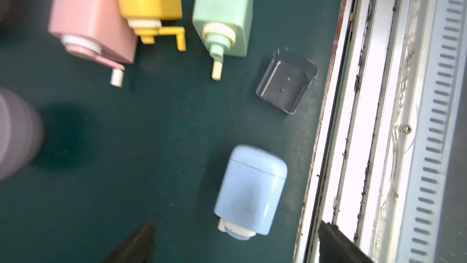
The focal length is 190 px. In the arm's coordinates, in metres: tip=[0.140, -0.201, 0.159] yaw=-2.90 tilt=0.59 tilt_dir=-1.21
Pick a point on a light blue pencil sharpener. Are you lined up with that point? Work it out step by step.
Light blue pencil sharpener: at (252, 186)
Where the gripper would land: (246, 197)
Error right in the image ≈ 0.005 m
Error up in the image ≈ 0.009 m
Image right, in the arm's axes = (cos(yaw), sin(yaw)) = (cos(-2.90), sin(-2.90)) = (-0.971, -0.239)
Image up, in the arm's axes = (-sin(yaw), cos(yaw)) = (0.239, -0.971)
Move = error right · image right + error up · image up = 0.005 · (-0.971, -0.239) + 0.009 · (0.239, -0.971) = (-0.003, -0.010) m
New position = tip + move = (0.140, -0.201) + (-0.003, -0.010) = (0.137, -0.211) m
Distance to move = √((-0.003)² + (-0.010)²) = 0.010 m
Lined up (within 0.02 m)? 0.010 < 0.02, so yes
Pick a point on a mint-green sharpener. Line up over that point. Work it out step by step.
Mint-green sharpener: at (223, 7)
Where the gripper would land: (246, 197)
Error right in the image ≈ -0.020 m
Error up in the image ≈ 0.165 m
Image right, in the arm's axes = (cos(yaw), sin(yaw)) = (cos(-2.90), sin(-2.90)) = (-0.971, -0.239)
Image up, in the arm's axes = (-sin(yaw), cos(yaw)) = (0.239, -0.971)
Move = error right · image right + error up · image up = -0.020 · (-0.971, -0.239) + 0.165 · (0.239, -0.971) = (0.059, -0.155) m
New position = tip + move = (0.140, -0.201) + (0.059, -0.155) = (0.199, -0.356) m
Distance to move = √(0.059² + (-0.155)²) = 0.166 m
Lined up before moving (within 0.02 m)? 0.166 ≥ 0.02, so no
